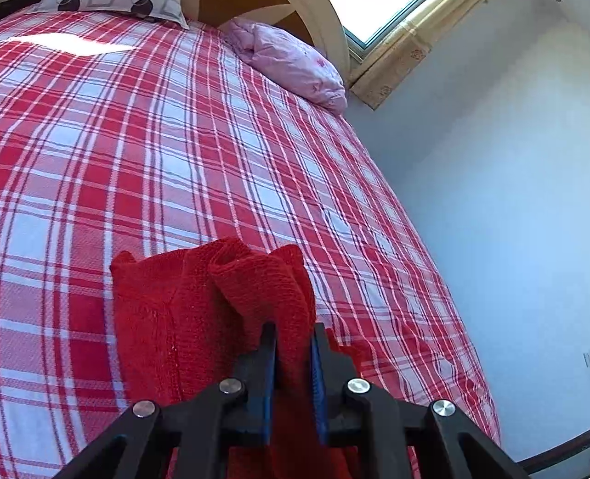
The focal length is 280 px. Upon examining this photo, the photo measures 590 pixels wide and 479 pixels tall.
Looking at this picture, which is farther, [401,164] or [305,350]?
[401,164]

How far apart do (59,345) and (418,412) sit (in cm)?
23.2

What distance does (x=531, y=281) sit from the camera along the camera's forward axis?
44.35 inches

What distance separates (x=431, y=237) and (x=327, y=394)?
5.952 ft

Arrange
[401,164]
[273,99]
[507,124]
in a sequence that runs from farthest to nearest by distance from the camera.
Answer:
[401,164] > [507,124] > [273,99]

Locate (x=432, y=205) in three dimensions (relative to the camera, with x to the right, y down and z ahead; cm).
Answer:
(90.7, -23.7, 171.2)

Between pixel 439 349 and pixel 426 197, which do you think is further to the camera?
pixel 426 197

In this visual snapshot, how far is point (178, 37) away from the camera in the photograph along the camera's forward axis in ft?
2.28

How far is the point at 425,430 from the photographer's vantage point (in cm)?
5.9

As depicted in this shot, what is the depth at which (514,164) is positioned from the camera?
1.31 meters

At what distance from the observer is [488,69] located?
1421 millimetres

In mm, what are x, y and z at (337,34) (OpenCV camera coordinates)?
(238, -1130, 1240)

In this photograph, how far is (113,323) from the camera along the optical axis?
7.44 inches

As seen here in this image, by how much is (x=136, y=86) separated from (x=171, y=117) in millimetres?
115

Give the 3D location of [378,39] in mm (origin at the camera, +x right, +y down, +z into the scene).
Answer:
(519, -1256, 1380)

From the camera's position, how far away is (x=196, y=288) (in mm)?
130

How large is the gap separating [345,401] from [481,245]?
5.641 ft

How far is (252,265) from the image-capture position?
0.12 m

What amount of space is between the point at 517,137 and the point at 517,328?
45.86 inches

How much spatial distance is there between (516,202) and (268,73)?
1.49m

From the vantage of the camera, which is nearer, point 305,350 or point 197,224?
point 305,350

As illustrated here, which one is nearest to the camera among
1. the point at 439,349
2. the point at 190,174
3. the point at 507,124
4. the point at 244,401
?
the point at 244,401

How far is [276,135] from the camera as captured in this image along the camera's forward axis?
628 millimetres
